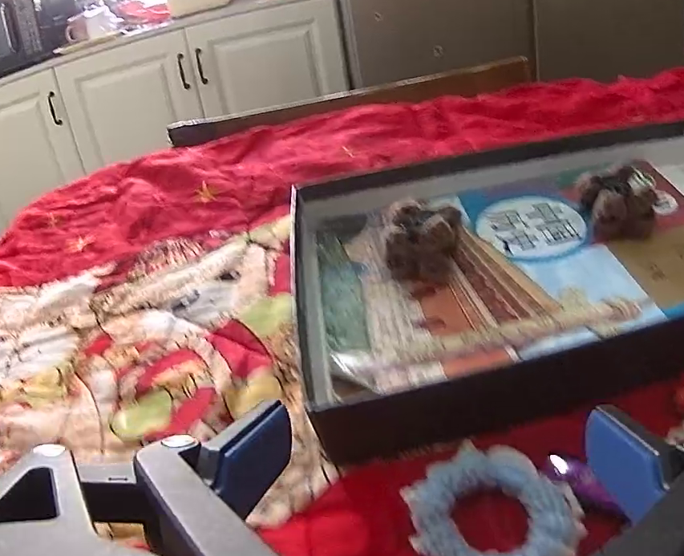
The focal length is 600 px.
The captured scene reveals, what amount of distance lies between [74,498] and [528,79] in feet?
2.33

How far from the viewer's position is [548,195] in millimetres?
405

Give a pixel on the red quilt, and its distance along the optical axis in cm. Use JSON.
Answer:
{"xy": [147, 207], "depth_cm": 51.2}

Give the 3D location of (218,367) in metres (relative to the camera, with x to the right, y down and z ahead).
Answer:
(-0.071, 0.050, 0.332)

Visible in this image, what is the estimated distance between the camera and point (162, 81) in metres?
1.70

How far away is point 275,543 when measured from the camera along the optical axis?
232 mm

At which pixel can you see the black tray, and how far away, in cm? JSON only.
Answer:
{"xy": [613, 375], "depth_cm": 24.6}

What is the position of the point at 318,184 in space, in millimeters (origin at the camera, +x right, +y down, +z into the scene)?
(-17, -65, 417)

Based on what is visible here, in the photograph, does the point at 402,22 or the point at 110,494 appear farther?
the point at 402,22

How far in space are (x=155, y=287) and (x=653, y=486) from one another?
37.8 centimetres

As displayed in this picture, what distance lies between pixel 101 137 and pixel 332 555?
1823 millimetres

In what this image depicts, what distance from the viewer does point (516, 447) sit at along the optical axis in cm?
24.7

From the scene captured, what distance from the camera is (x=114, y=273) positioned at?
44.1 cm

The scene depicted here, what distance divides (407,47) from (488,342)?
3.966ft

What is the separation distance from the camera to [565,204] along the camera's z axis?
1.286 feet

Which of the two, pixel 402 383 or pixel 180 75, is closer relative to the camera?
pixel 402 383

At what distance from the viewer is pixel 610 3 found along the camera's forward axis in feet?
4.25

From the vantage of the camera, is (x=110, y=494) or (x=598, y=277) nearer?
(x=110, y=494)

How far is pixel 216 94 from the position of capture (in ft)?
5.71
